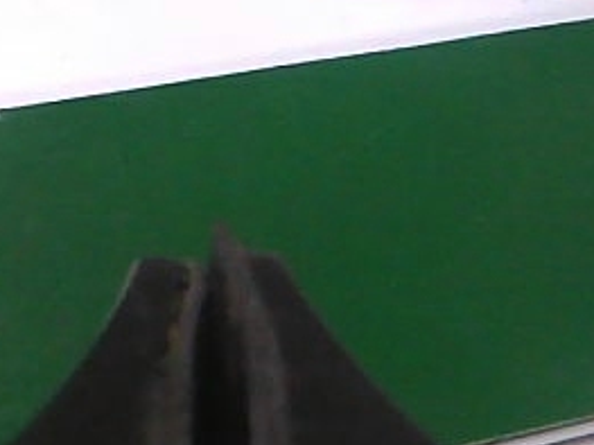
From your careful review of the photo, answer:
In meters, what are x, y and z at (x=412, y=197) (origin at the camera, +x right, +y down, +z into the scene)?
(0.037, -0.008, 0.367)

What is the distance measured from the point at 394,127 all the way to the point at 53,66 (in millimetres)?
171

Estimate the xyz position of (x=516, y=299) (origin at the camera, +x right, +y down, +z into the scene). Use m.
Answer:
(0.065, 0.022, 0.347)

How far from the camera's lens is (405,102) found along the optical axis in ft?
1.285

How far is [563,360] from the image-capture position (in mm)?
336

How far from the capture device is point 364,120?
384mm

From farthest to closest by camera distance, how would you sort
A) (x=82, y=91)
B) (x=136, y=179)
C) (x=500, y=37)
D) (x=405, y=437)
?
(x=82, y=91) > (x=500, y=37) > (x=136, y=179) > (x=405, y=437)

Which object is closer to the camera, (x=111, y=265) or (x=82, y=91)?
(x=111, y=265)

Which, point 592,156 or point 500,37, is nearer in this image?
point 592,156

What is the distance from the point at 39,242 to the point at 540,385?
0.153 metres

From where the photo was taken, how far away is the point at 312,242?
352 mm

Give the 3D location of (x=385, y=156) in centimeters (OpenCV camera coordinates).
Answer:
(3.0, -2.2, 37.6)

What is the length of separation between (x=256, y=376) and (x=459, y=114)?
1.012ft

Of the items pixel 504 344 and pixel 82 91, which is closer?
pixel 504 344

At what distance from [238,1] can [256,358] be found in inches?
17.22

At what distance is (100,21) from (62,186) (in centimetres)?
16.6

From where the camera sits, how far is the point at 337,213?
1.180 ft

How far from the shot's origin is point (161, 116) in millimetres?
375

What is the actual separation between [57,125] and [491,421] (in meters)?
0.164

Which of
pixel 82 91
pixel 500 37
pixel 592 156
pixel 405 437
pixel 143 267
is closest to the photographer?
pixel 405 437

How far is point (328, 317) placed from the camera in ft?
1.103

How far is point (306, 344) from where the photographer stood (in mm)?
99

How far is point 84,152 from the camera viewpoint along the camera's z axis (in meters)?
0.362
